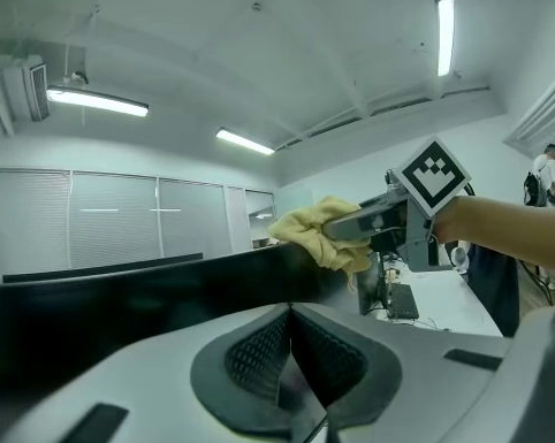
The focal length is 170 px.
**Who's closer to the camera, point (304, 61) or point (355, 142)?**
point (304, 61)

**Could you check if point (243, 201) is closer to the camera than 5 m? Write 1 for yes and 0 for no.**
1

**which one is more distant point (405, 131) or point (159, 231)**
point (405, 131)

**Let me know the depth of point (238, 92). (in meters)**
2.32 m

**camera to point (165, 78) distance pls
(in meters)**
1.83 m

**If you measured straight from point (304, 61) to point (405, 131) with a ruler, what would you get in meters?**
2.29 m

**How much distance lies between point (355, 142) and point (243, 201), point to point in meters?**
2.68 m

